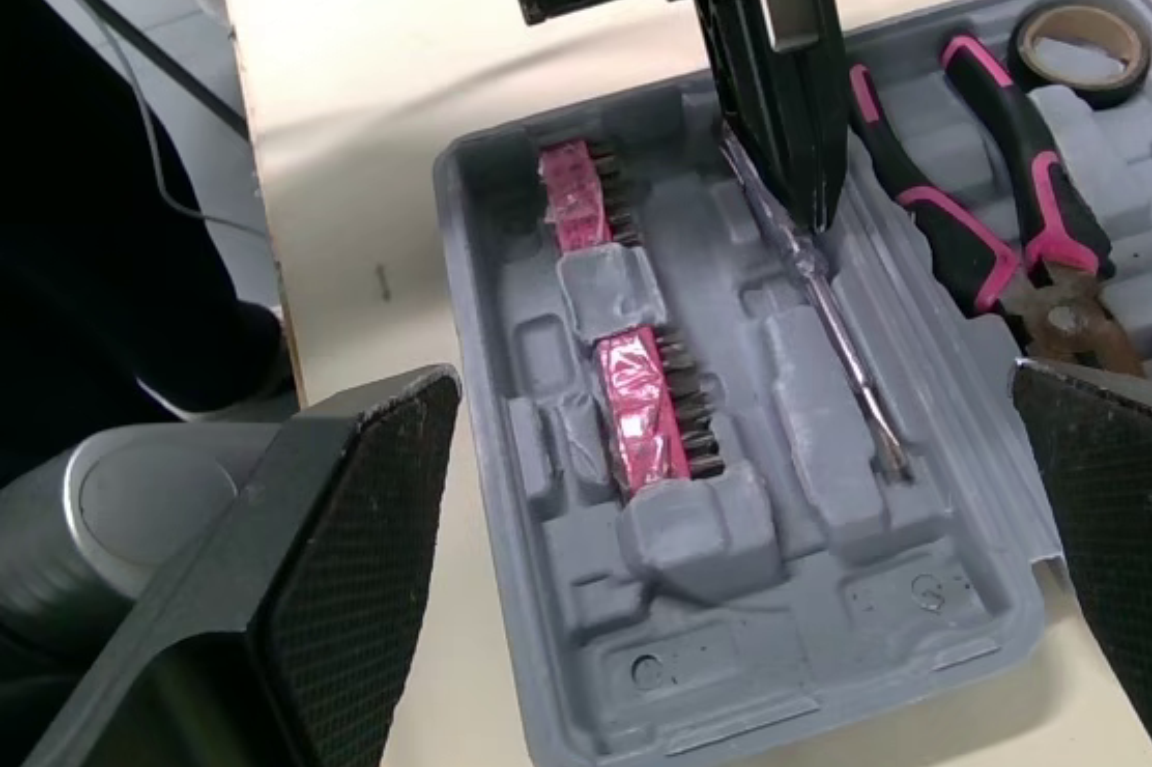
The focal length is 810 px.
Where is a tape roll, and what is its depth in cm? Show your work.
Pixel: (1074, 23)
Opposite edges: (1014, 35), (1149, 71)
Size in pixels = √((1149 − 1014)² + (71 − 35)²) = 140 px
Actual size ≈ 4.5 cm
Distance from the camera = focal length × actual size / size in pixels = 810 × 4.5 / 140 = 26.0 cm
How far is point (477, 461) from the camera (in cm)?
21.7
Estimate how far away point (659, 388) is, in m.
0.23
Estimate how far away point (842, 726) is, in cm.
19.3
